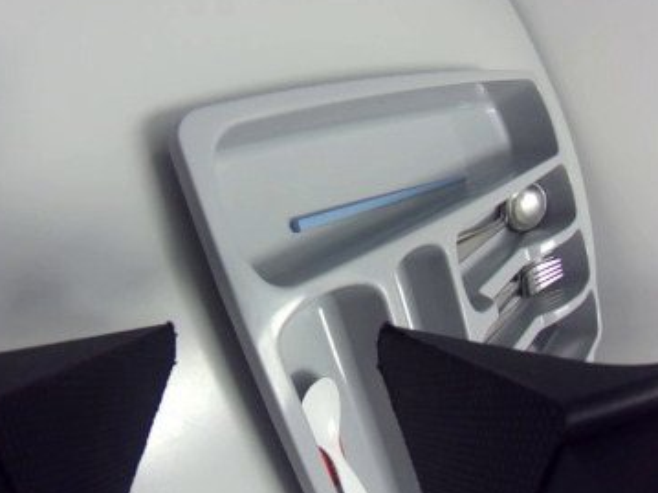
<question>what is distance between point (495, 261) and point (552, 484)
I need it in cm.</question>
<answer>29.5cm</answer>
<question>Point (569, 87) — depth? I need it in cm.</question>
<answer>56.8cm</answer>
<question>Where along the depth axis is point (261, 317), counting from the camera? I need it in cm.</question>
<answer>16.3cm</answer>
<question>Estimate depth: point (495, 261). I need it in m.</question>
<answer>0.322m</answer>
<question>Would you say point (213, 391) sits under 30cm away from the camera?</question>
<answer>Yes</answer>
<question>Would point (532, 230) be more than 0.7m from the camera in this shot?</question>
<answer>No</answer>
